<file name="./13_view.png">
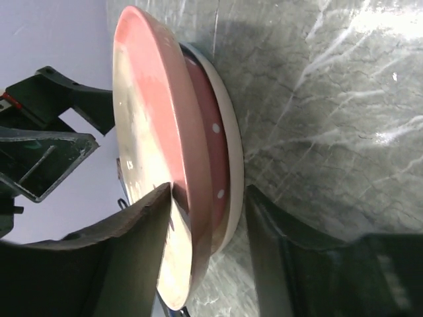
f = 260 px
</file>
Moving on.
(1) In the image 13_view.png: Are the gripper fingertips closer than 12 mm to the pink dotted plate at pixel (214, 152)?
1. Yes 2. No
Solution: 2.
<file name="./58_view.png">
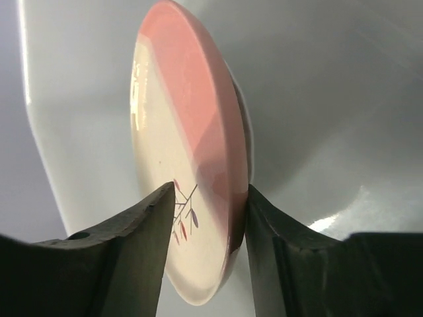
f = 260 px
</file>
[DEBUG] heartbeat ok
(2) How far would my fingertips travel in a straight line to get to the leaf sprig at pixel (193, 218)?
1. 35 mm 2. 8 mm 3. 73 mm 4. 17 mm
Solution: 1.
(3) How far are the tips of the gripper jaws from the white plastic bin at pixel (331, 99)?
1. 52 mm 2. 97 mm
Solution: 2.
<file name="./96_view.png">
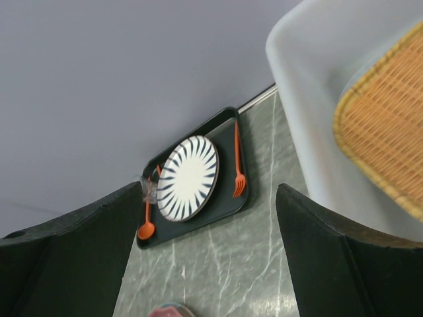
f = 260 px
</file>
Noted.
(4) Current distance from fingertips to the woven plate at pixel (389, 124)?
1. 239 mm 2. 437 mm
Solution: 1.
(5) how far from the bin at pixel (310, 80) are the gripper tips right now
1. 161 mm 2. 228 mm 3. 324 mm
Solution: 3.
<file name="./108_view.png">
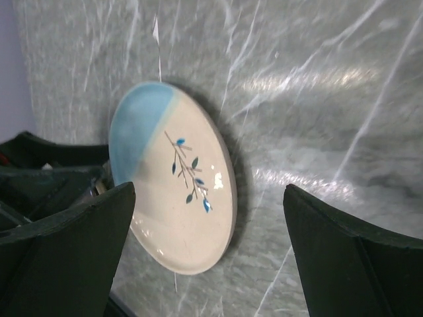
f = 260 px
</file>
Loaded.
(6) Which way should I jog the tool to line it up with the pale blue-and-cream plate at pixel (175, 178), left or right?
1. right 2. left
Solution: 2.
